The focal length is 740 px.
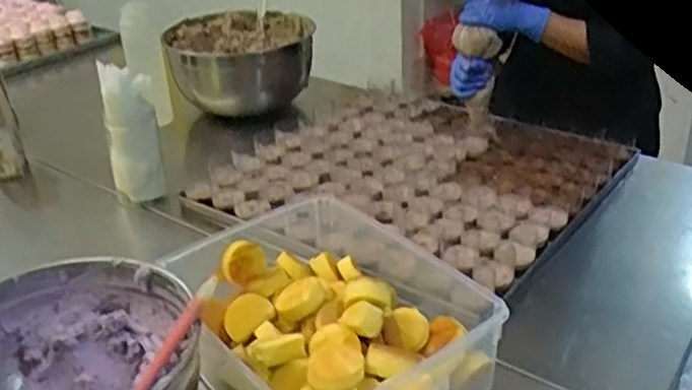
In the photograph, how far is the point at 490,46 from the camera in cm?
132.0

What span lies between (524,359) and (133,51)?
116.3 cm

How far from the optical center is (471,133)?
139.6cm

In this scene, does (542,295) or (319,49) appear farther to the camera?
(319,49)

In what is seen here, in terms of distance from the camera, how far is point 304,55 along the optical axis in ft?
5.17

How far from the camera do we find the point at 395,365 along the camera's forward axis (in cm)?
83.6

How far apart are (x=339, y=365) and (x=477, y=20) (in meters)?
0.76

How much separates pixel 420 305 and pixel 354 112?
654 millimetres

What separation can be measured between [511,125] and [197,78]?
647mm

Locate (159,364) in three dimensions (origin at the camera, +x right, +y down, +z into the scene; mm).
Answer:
(-193, 175, 766)

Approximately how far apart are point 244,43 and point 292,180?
1.344 ft

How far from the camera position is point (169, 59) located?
156.3 cm

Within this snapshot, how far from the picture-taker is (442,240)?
1087 mm

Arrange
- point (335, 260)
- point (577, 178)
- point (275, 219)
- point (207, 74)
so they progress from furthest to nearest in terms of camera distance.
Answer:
point (207, 74), point (577, 178), point (275, 219), point (335, 260)

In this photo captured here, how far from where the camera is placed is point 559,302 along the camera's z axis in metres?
1.03

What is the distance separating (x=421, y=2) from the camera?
8.973 feet

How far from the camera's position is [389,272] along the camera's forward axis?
1017 millimetres

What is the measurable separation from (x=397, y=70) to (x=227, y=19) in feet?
4.06

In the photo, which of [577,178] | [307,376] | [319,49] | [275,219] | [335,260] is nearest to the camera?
[307,376]

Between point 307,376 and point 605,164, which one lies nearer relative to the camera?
point 307,376

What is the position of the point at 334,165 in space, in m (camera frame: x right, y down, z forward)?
(-0.021, -0.053, 1.311)

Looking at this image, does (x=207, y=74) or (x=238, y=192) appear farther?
(x=207, y=74)

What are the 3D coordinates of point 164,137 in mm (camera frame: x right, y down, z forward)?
(-374, -118, 1527)
